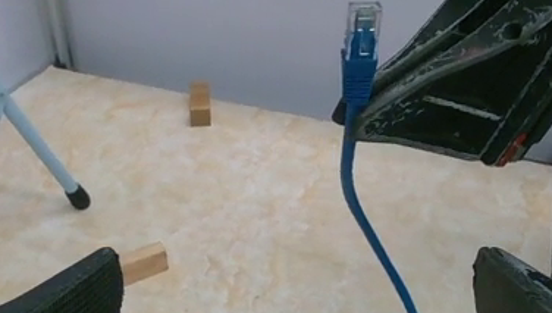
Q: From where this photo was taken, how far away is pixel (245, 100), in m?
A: roughly 0.912m
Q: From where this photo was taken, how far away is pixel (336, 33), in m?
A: roughly 0.807m
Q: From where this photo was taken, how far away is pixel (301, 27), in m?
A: roughly 0.823m
